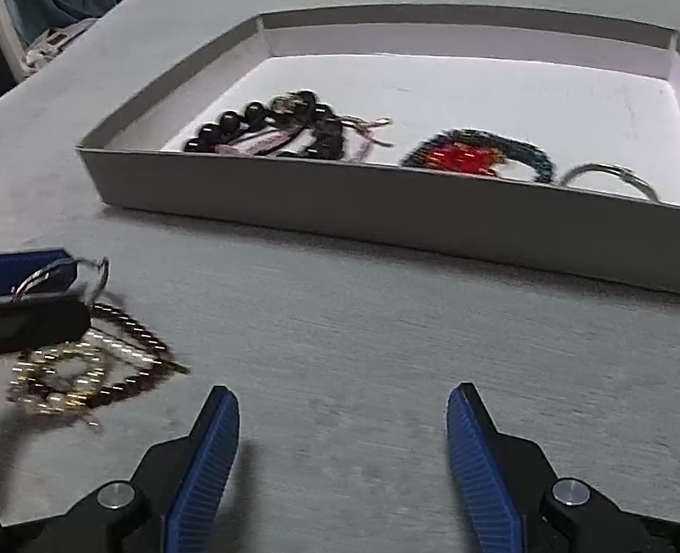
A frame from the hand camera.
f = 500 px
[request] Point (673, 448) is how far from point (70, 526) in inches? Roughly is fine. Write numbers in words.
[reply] six inches
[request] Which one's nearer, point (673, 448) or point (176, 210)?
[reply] point (673, 448)
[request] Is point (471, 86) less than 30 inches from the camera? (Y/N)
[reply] Y
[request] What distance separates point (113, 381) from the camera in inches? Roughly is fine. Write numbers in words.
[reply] six inches
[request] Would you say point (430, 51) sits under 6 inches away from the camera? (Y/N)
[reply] N
